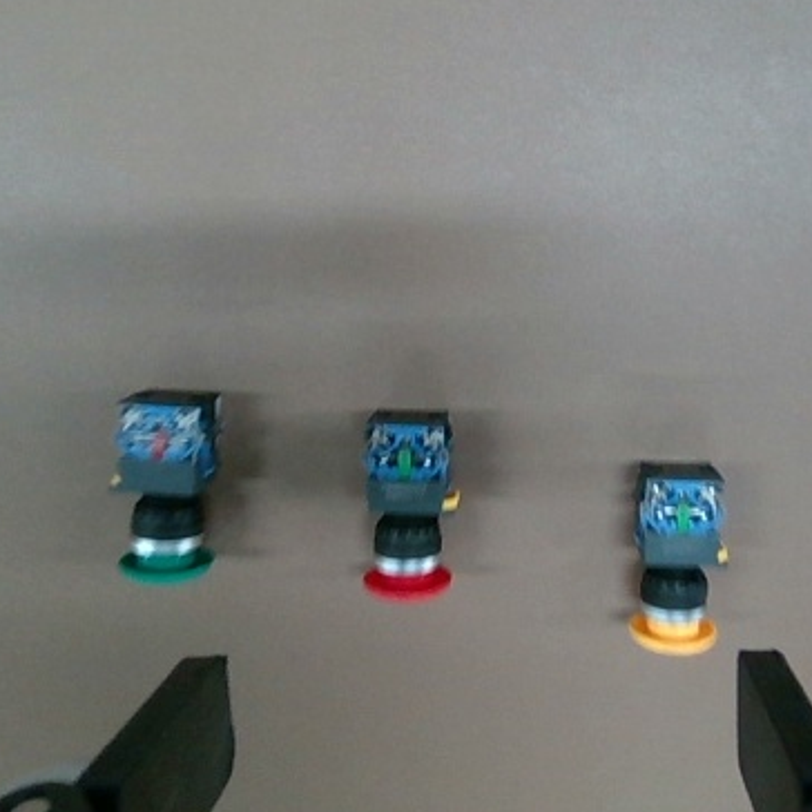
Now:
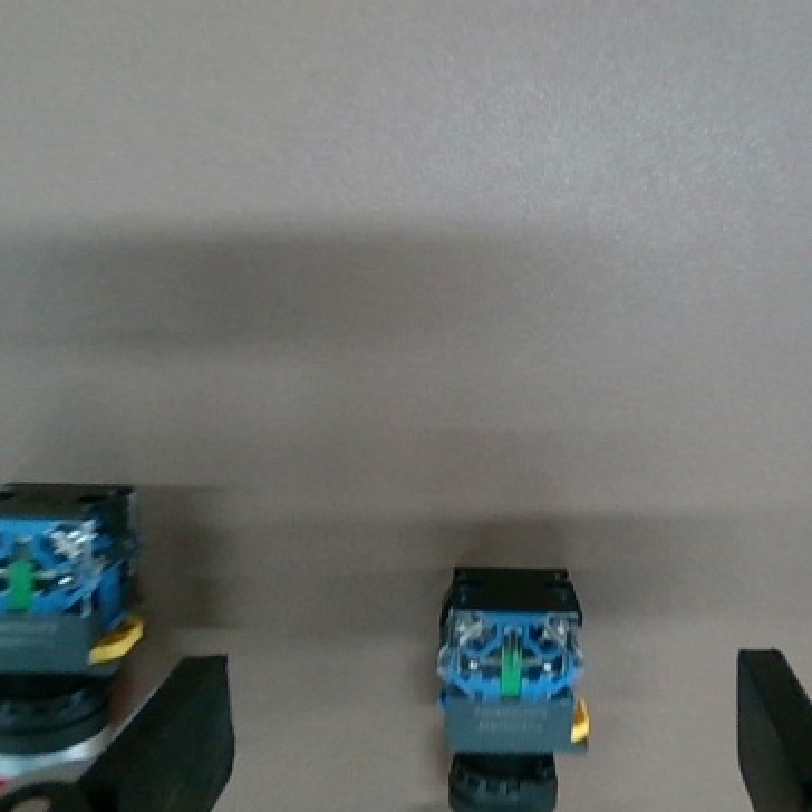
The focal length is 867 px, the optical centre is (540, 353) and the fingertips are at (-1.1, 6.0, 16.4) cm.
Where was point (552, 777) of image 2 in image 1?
[704, 581]
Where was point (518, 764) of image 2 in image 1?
[684, 572]
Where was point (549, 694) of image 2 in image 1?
[705, 532]
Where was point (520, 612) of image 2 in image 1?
[688, 480]
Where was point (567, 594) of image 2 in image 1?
[713, 472]
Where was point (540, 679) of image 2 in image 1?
[699, 523]
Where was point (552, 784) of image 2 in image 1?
[704, 585]
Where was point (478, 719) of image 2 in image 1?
[663, 546]
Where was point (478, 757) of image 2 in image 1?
[660, 569]
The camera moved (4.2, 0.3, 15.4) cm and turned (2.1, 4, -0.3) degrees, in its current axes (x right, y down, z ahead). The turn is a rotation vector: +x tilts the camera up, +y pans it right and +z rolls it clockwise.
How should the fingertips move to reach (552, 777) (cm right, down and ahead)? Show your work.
Match in image 1: (704, 581)
Lens distortion: small
Corrected for the turn = (704, 581) rotated by (-2.1, -4, 0.3) degrees = (642, 613)
Parallax in y = 613 - 777 = -164 px
Pixels from centre = 613 - 353 = 260 px
Depth = (focal length * move down - pixels from centre * move ahead) / parallax = (867 * 0.3 - 260 * 15.4) / (-164) = (260.1 - 4004) / (-164) = -3743.9 / (-164) = 22.8 cm
Right of the camera = (x - centre x) * depth / focal length = (552 - 540) * 22.8 / 867 = 0.3 cm
Down from the camera = (y - centre y) * depth / focal length = (777 - 353) * 22.8 / 867 = 11.2 cm
Offset = (right, down, depth) - fingertips = (0.3, 11.2, 22.8) - (-1.1, 6.0, 16.4) = (1.4, 5.2, 6.4) cm
Is that point where the fingertips would close? no
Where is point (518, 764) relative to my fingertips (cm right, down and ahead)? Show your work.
Match in image 1: (684, 572)
Lens distortion: small
Corrected for the turn = (684, 572) rotated by (-2.1, -4, 0.3) degrees = (622, 605)
Parallax in y = 605 - 764 = -159 px
Pixels from centre = 605 - 353 = 252 px
Depth = (focal length * move down - pixels from centre * move ahead) / parallax = (867 * 0.3 - 252 * 15.4) / (-159) = (260.1 - 3880.8) / (-159) = -3620.7 / (-159) = 22.8 cm
Right of the camera = (x - centre x) * depth / focal length = (518 - 540) * 22.8 / 867 = -0.6 cm
Down from the camera = (y - centre y) * depth / focal length = (764 - 353) * 22.8 / 867 = 10.8 cm
Offset = (right, down, depth) - fingertips = (-0.6, 10.8, 22.8) - (-1.1, 6.0, 16.4) = (0.5, 4.8, 6.4) cm
Is that point where the fingertips would close? no
